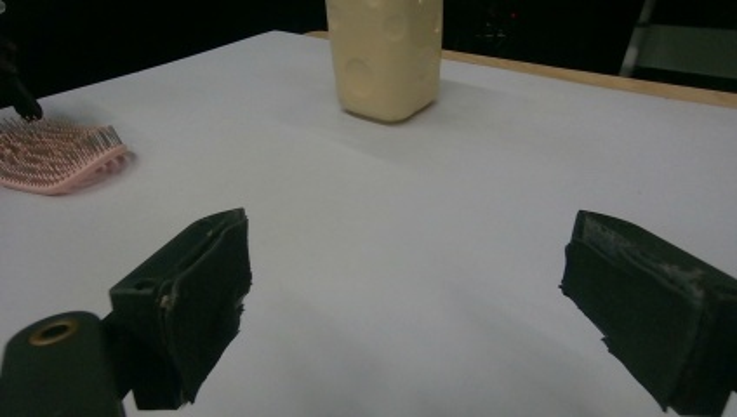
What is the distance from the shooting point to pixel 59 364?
52mm

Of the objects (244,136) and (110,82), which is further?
(110,82)

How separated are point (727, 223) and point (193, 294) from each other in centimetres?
28.2

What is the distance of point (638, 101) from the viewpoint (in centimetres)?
34.3

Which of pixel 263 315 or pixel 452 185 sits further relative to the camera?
pixel 452 185

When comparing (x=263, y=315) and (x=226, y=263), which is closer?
(x=226, y=263)

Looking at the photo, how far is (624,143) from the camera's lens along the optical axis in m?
0.292

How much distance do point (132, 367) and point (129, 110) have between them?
17.64 inches

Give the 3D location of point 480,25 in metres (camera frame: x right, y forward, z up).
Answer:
(0.519, 1.715, 0.841)

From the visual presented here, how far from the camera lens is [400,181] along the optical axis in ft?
0.897

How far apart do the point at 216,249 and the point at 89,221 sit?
0.829 feet

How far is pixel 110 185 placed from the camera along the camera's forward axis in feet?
0.986

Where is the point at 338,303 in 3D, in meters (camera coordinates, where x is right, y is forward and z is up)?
(-0.015, 0.194, -0.048)

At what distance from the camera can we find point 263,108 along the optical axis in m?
0.399

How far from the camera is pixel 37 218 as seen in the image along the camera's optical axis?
0.273 m

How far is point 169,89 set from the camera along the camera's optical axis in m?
0.465

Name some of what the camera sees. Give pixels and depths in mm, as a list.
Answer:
- cream container (388, 56): 301 mm
- brush (56, 157): 314 mm

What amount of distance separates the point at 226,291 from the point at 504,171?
0.782 ft
